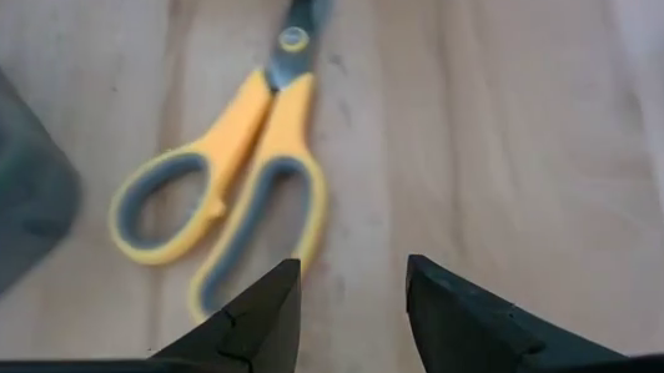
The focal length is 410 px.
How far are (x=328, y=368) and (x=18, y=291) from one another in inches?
5.04

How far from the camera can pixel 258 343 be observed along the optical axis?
0.062 metres

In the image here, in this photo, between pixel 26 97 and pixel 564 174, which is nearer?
pixel 564 174

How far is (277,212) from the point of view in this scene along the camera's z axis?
15.5 centimetres

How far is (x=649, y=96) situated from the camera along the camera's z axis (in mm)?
157

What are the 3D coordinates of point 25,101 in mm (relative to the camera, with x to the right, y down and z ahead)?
(-138, -38, 176)

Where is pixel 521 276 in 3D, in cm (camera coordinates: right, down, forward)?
(6.6, 3.2, 14.3)

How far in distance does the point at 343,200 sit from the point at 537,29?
104 mm

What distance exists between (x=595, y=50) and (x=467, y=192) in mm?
77

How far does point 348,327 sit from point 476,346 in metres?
0.080

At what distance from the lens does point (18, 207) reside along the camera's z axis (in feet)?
0.464

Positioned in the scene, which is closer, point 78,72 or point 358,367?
point 358,367

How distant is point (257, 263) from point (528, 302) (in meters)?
0.097

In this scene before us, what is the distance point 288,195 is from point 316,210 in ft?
0.048

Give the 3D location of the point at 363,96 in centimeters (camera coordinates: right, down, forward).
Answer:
(1.3, -3.6, 16.5)

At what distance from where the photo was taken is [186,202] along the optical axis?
158 mm

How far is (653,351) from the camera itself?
0.134m

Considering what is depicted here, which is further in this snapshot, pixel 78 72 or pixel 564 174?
pixel 78 72

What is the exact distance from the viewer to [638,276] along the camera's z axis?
141 millimetres

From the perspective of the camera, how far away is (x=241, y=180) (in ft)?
0.519

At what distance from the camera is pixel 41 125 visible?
6.68 inches
